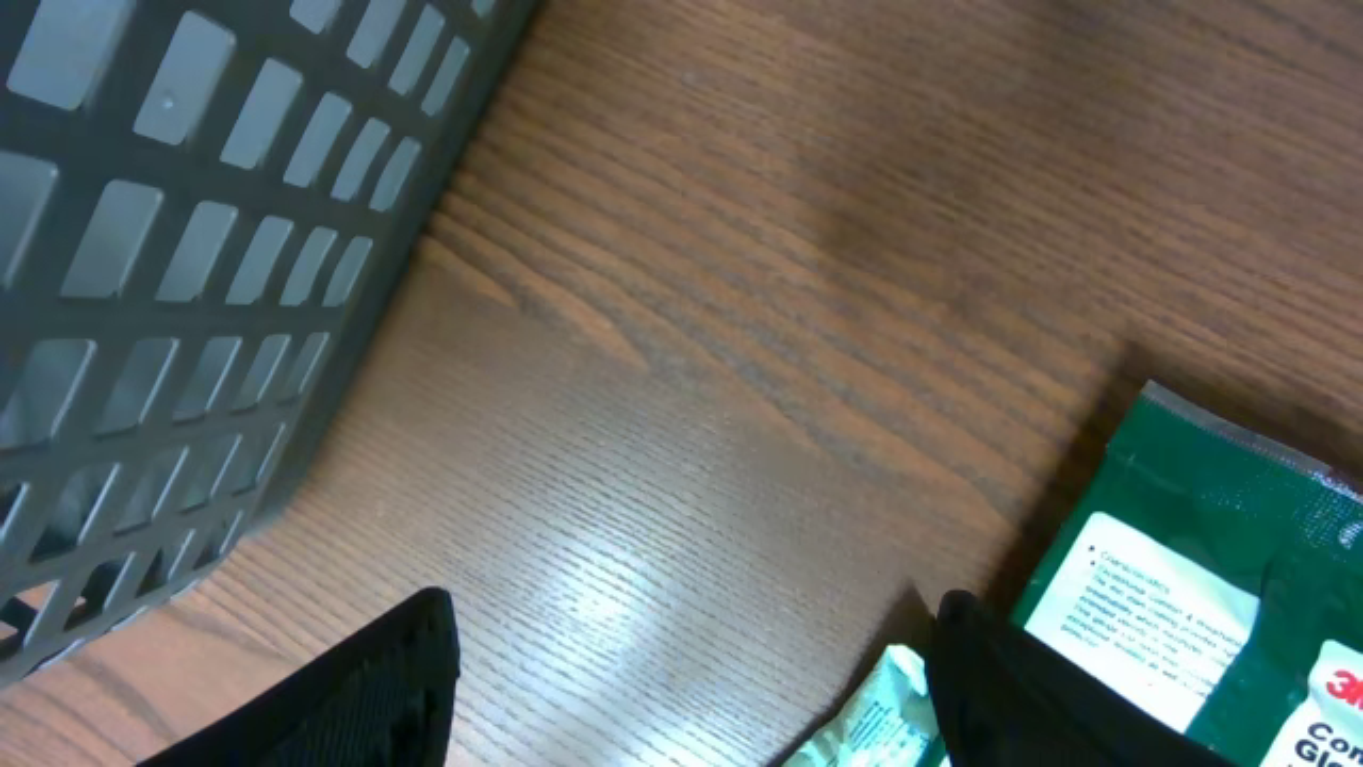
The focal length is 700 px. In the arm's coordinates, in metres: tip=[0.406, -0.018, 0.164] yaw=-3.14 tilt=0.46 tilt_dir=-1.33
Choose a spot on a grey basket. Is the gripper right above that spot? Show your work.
Grey basket: at (235, 131)
Going straight down, the gripper lands at: (737, 468)
Error right in the picture: about -0.109 m
Error up in the picture: about 0.090 m
Picture right, in the arm's axes = (cos(yaw), sin(yaw)) = (cos(-3.14), sin(-3.14)) = (-1.000, -0.002)
Picture up, in the arm's axes = (-sin(yaw), cos(yaw)) = (0.002, -1.000)
Move = error right * picture right + error up * picture up = -0.109 * (-1.000, -0.002) + 0.090 * (0.002, -1.000) = (0.109, -0.090) m
Goal = tip + move = (0.406, -0.018) + (0.109, -0.090) = (0.515, -0.108) m
Length of the move = sqrt(0.109^2 + (-0.090)^2) = 0.141 m
Lined up (within 0.02 m)? 0.141 >= 0.02, so no
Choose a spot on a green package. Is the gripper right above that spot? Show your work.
Green package: at (1195, 593)
Going straight down, the gripper lands at: (737, 468)
Error right in the picture: about 0.141 m
Error up in the picture: about -0.029 m
Picture right, in the arm's axes = (cos(yaw), sin(yaw)) = (cos(-3.14), sin(-3.14)) = (-1.000, -0.002)
Picture up, in the arm's axes = (-sin(yaw), cos(yaw)) = (0.002, -1.000)
Move = error right * picture right + error up * picture up = 0.141 * (-1.000, -0.002) + (-0.029) * (0.002, -1.000) = (-0.141, 0.029) m
Goal = tip + move = (0.406, -0.018) + (-0.141, 0.029) = (0.265, 0.011) m
Length of the move = sqrt((-0.141)^2 + 0.029^2) = 0.144 m
Lined up (within 0.02 m)? 0.144 >= 0.02, so no
